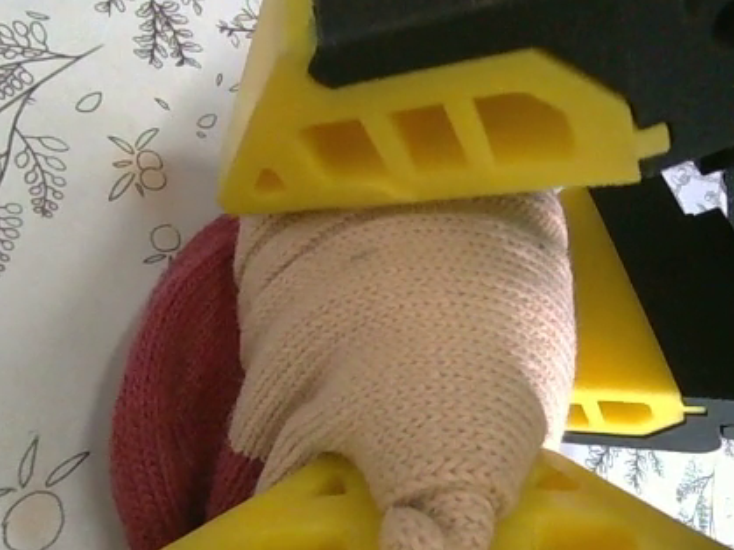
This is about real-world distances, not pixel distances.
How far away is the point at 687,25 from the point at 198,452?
9.1 cm

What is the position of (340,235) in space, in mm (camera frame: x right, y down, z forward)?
(-3, -5, 91)

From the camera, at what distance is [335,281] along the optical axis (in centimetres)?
8.9

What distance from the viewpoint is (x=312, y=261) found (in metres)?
0.093

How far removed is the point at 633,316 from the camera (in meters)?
0.124

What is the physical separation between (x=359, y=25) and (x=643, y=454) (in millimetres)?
159

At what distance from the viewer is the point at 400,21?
66 mm

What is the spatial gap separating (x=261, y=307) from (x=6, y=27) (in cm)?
8.1

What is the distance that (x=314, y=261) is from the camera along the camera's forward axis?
0.304ft

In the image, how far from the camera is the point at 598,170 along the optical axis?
0.242 ft

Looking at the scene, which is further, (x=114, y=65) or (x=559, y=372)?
(x=114, y=65)

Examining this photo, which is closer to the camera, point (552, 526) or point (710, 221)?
point (552, 526)

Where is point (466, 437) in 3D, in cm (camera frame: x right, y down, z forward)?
(1.0, 1.7, 7.0)

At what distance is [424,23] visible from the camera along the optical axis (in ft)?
0.214

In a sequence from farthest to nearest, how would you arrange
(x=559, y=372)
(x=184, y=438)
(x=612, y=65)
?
(x=184, y=438) → (x=559, y=372) → (x=612, y=65)

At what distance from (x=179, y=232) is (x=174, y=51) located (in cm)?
4.4

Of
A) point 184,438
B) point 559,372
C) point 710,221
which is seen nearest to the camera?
point 559,372

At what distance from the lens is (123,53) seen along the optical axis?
5.64 inches

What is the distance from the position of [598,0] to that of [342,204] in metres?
0.044

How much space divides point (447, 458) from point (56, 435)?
0.069 m

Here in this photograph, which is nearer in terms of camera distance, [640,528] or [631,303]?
[640,528]

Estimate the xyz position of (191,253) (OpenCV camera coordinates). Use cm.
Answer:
(-3.1, -0.4, 12.4)

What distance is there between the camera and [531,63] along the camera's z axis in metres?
0.065
